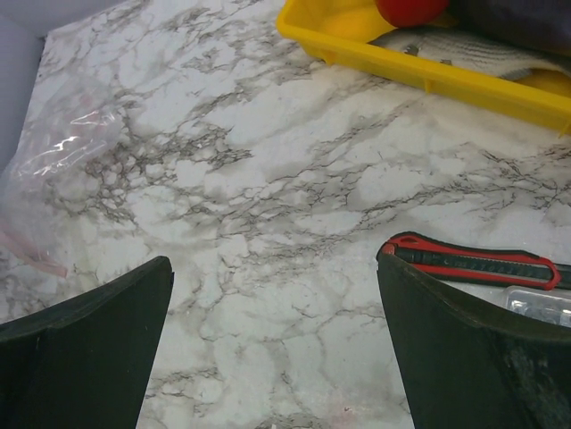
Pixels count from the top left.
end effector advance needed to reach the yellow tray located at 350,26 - 37.1 cm.
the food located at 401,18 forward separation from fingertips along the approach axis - 27.6 cm.
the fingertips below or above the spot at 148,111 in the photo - Below.
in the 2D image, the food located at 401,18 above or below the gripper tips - Above.
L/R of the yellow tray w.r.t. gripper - Right.
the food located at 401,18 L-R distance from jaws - Right 11.7 cm.
